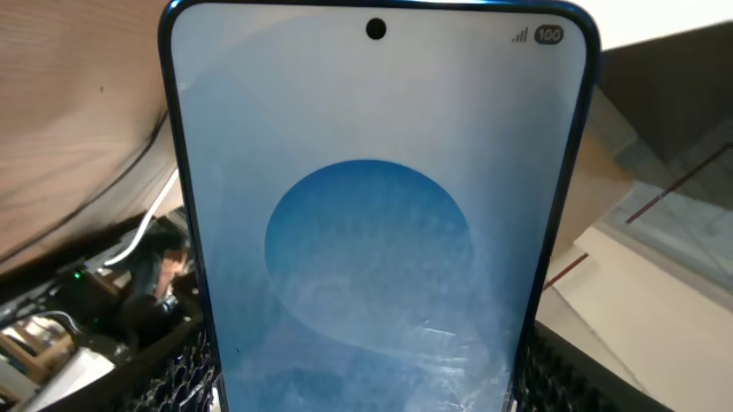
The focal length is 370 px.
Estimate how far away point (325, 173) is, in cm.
7.1
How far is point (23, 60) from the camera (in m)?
0.218
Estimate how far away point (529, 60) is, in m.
0.063
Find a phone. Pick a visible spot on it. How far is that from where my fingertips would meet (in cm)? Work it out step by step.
Where the fingertips would meet: pixel (365, 338), depth ≈ 9.5 cm
Phone: pixel (378, 118), depth ≈ 6.7 cm
Forward = object depth - fingertip depth = 6.7 - 9.5 = -2.8 cm
Right of the fingertips ≈ 0.3 cm
Down from the fingertips ≈ -5.0 cm
Distance = √(forward² + right² + down²) = √((-2.8)² + 0.3² + (-5.0)²) = 5.7 cm
